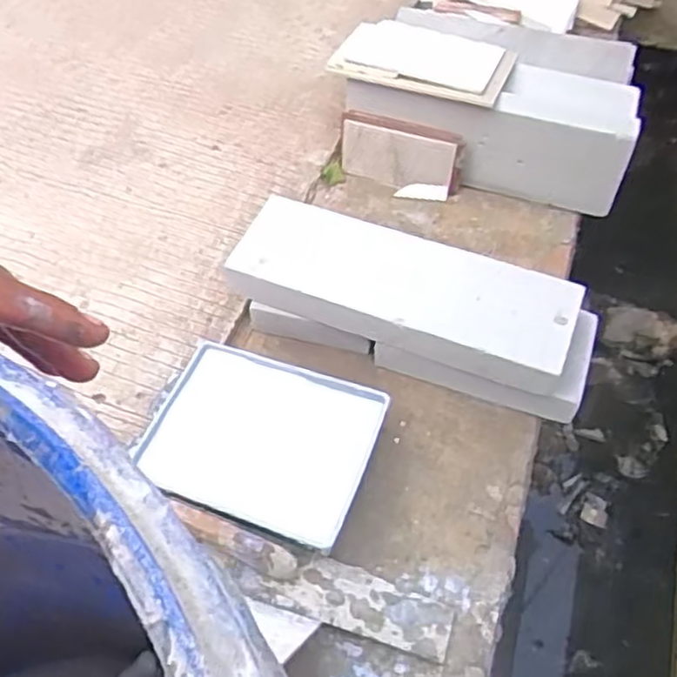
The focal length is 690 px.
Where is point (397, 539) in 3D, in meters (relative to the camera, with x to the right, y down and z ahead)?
(0.092, 0.315, 1.084)

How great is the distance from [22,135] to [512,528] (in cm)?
137.6

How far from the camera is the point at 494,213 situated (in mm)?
1498

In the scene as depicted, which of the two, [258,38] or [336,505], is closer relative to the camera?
[336,505]

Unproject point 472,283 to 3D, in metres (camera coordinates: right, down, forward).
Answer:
(0.225, -0.093, 1.166)

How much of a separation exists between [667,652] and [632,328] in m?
0.853

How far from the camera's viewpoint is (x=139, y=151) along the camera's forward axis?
5.168 ft

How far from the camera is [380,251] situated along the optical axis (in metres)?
1.213

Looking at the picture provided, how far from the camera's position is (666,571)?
149.8 centimetres

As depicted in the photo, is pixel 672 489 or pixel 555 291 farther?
pixel 672 489

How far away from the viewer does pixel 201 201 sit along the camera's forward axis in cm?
147.5

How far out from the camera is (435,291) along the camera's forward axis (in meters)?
1.169

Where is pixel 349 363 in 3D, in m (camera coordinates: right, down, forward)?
(0.020, 0.046, 1.279)

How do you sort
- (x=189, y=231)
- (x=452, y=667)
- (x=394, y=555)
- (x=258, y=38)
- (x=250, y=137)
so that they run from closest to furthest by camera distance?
(x=452, y=667) < (x=394, y=555) < (x=189, y=231) < (x=250, y=137) < (x=258, y=38)

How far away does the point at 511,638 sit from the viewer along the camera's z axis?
1.467 meters

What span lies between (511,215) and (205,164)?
682 millimetres

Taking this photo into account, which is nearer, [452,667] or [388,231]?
[452,667]

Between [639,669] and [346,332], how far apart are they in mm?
910

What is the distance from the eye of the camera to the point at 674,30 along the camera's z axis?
2145mm

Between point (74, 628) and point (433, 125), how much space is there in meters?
1.163

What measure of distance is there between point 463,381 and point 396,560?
1.079ft

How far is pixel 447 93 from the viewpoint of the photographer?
4.629 feet

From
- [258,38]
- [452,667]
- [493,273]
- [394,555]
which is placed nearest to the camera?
[452,667]
